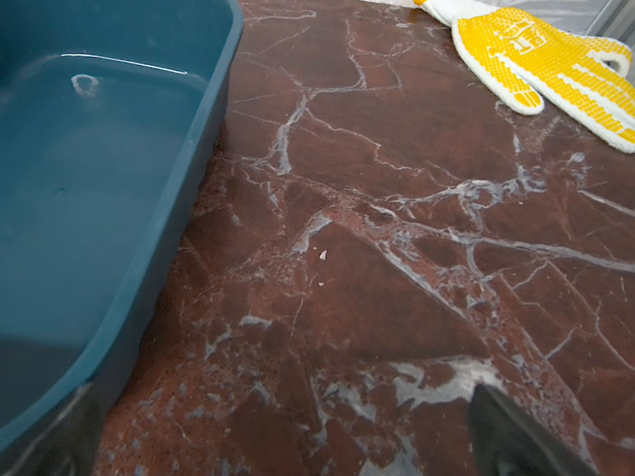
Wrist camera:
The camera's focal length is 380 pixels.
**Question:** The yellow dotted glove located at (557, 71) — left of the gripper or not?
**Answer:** no

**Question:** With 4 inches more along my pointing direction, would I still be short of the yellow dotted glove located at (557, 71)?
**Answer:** yes

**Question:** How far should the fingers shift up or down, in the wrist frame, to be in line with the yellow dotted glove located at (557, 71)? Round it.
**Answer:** up 1 inch

